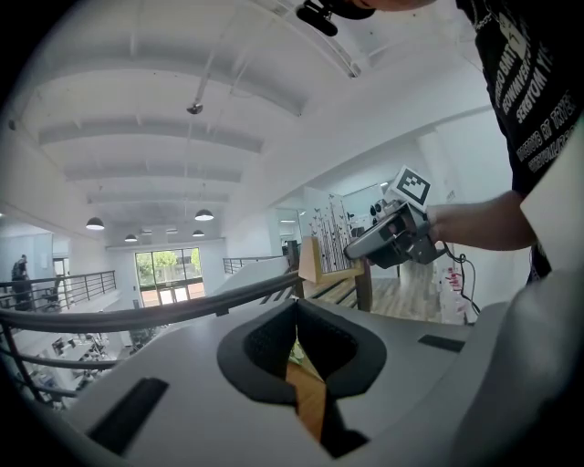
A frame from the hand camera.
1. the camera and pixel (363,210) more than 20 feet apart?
no
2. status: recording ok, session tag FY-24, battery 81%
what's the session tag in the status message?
FY-24
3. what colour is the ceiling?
white
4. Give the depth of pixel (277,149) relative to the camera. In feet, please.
8.8 feet
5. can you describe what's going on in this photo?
it's a wide fisheye view of a bright white room with a curved ceiling, hanging lamps and a dark railing that looks over a lower floor. black gripper fingers are in the foreground, and on the right someone in a dark shirt with white lettering is holding a grey handheld device with a black and white square marker on it. there's another person off to the left by the railing.
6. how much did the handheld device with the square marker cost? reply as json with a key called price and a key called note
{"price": null, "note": "can't tell the price from a photo"}
